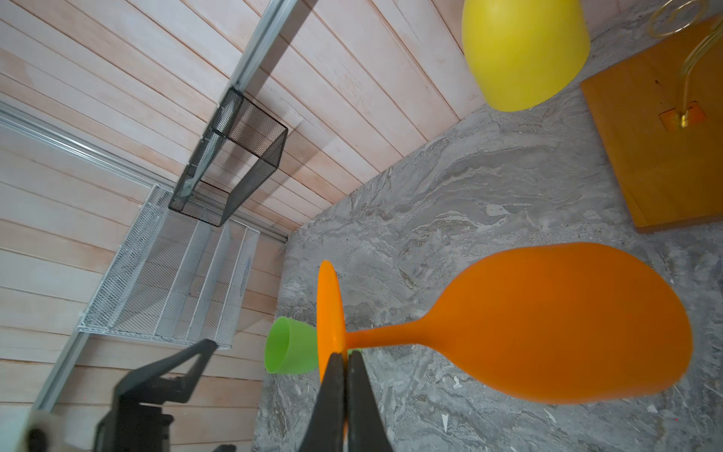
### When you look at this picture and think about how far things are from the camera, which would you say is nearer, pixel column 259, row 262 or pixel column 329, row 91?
pixel column 329, row 91

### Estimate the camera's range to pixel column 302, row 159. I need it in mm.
684 millimetres

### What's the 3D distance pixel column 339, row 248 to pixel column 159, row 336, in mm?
471 millimetres

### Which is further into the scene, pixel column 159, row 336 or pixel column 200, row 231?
pixel column 200, row 231

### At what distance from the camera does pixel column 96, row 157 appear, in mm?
675 millimetres

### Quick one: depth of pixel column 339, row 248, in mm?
677 millimetres

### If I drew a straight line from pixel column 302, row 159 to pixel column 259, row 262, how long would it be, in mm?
421 millimetres

